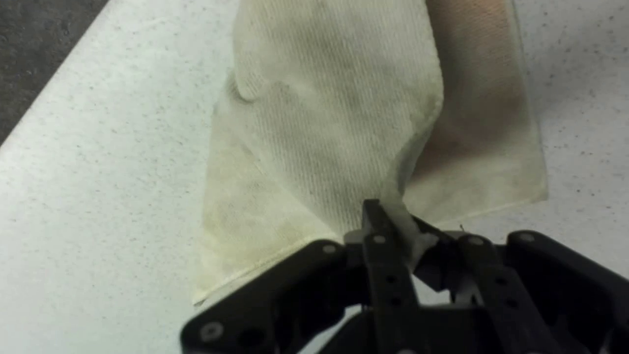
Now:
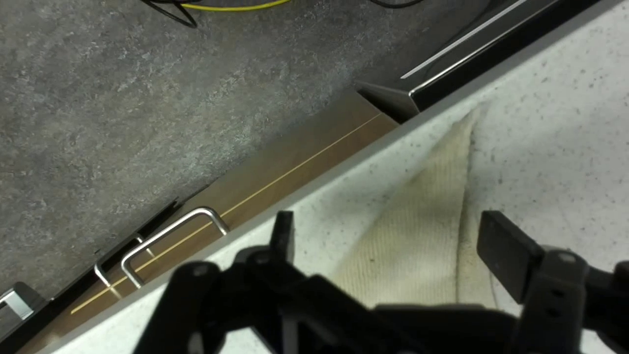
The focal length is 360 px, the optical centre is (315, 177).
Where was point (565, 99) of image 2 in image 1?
out of view
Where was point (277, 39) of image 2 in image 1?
out of view
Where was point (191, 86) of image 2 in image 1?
out of view
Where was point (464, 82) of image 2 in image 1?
out of view
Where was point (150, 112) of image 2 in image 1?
out of view
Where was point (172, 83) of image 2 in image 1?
out of view
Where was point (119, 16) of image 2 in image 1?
out of view
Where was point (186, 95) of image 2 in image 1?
out of view
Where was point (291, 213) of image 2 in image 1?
on the gripper
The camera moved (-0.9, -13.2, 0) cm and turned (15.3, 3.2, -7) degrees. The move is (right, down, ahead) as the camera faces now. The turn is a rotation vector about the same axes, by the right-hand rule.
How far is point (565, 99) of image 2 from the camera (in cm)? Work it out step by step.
In image 1: out of view, so can't triangulate
Depth ≈ 16.8 cm
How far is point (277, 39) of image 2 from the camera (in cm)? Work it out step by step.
In image 1: out of view, so can't triangulate
Depth ≈ 103.9 cm
